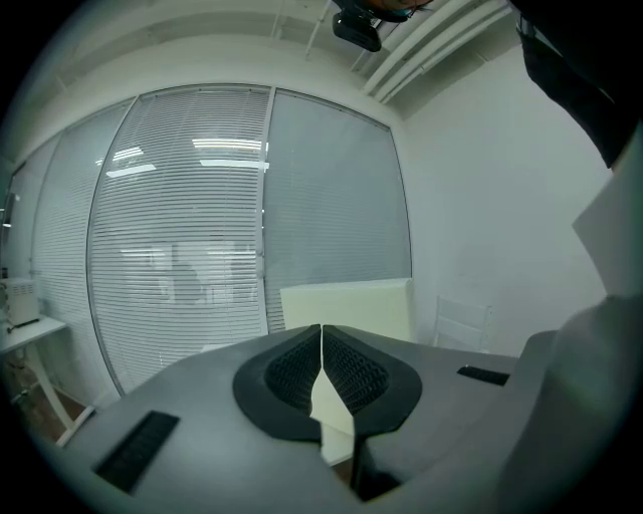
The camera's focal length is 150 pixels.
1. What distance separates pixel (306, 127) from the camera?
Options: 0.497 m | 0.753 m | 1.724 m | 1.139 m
0.753 m
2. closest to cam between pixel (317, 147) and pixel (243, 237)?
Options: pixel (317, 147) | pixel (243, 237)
pixel (243, 237)
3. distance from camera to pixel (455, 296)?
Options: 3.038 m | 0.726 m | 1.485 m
0.726 m
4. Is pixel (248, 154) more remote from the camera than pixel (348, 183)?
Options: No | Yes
No
